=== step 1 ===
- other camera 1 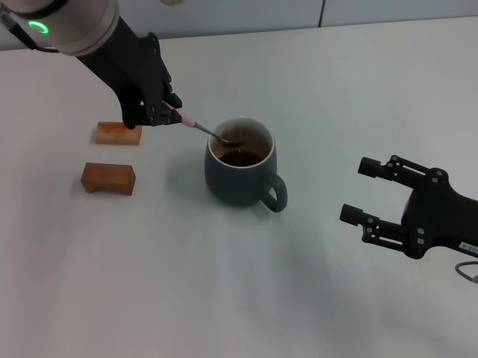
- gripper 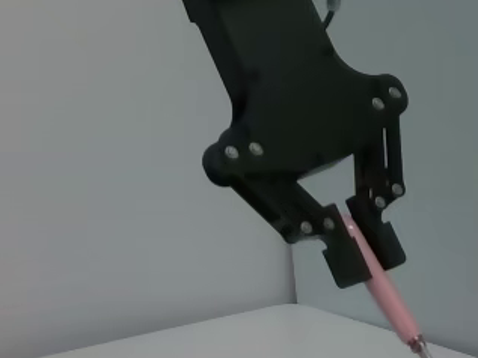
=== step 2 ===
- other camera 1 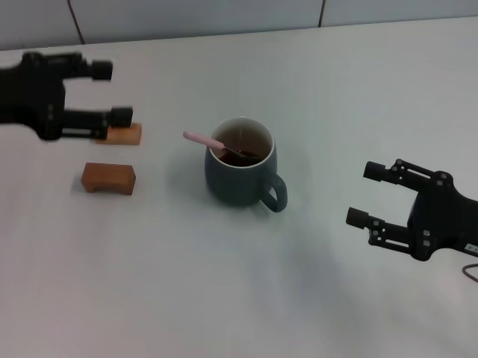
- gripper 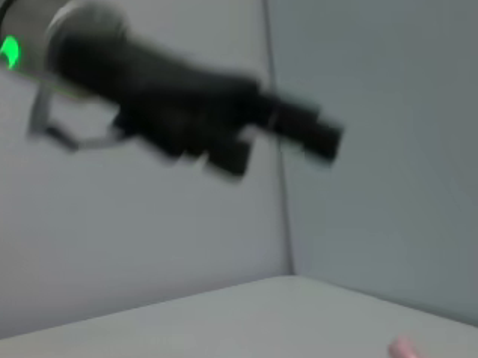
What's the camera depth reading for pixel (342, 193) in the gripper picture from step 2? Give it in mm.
904
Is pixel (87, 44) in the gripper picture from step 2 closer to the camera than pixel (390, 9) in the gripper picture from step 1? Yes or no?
yes
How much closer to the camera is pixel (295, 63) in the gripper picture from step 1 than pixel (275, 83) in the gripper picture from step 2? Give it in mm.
649
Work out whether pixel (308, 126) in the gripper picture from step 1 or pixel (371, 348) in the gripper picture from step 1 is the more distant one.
pixel (371, 348) in the gripper picture from step 1
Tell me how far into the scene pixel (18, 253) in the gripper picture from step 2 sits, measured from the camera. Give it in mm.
892
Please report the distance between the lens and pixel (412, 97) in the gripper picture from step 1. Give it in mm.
792
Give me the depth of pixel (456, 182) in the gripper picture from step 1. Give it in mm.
760
